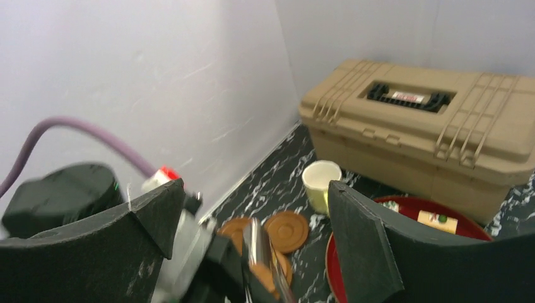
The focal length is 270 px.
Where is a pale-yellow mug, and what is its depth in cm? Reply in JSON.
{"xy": [322, 183], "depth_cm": 58.6}
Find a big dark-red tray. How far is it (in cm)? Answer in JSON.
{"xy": [464, 222], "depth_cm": 52.3}
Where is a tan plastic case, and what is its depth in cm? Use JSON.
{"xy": [429, 132], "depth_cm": 46.8}
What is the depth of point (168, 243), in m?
0.13
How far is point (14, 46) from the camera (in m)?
0.41
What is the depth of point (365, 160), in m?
0.63
